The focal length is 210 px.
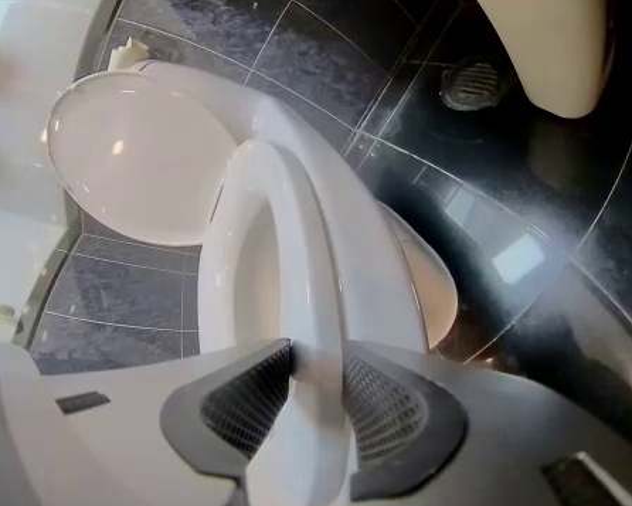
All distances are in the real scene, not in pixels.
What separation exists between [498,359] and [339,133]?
751 millimetres

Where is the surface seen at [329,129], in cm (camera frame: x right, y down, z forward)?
(4.5, -41.1, 64.3)

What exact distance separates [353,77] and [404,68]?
18.7 cm

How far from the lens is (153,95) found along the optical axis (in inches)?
10.16

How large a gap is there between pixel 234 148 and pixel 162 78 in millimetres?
181

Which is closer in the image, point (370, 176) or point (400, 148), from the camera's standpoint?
point (400, 148)

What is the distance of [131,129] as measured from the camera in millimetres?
285

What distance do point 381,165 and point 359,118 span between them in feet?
0.70

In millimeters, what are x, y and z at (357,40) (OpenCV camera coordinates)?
(127, -631, 457)

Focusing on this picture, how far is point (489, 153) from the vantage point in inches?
13.70

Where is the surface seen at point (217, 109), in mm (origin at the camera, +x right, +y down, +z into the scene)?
(-176, -250, 310)

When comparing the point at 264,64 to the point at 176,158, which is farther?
the point at 264,64

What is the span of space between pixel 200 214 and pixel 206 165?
111 mm

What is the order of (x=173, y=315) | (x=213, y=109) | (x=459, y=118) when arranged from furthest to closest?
1. (x=173, y=315)
2. (x=459, y=118)
3. (x=213, y=109)

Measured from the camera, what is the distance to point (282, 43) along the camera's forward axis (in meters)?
0.42

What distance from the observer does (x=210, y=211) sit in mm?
414

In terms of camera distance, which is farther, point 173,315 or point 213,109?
point 173,315

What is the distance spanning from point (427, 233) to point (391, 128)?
0.35 m

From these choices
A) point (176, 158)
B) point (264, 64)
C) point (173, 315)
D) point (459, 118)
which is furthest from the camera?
point (173, 315)

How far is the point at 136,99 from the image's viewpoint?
0.835ft

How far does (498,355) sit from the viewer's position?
30.5 cm

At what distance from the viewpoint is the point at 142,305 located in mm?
542

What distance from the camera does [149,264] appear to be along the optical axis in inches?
25.64
